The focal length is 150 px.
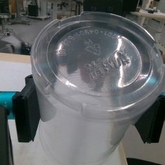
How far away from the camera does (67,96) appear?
0.198 feet

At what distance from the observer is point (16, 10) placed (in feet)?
12.349

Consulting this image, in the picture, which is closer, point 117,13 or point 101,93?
point 101,93

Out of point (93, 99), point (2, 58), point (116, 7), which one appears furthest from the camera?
point (2, 58)

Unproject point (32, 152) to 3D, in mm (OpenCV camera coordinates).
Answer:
(-84, 116, 240)

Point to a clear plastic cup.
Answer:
[96, 85]

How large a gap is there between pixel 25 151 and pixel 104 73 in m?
0.233

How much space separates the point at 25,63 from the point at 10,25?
137.98 inches

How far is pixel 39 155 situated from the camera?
0.779 ft

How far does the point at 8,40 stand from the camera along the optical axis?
1.793 metres

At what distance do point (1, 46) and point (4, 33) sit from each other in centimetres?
85.6

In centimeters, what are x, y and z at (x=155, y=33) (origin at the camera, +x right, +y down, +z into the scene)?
(119.0, -80.4, 253.4)

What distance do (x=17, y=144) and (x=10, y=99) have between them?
211 mm

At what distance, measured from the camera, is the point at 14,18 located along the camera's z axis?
12.131 ft

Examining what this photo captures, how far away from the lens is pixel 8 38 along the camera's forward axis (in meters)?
1.871

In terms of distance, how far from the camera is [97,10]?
0.582 feet

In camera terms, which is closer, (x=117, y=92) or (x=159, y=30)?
(x=117, y=92)

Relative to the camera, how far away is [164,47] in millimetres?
2966
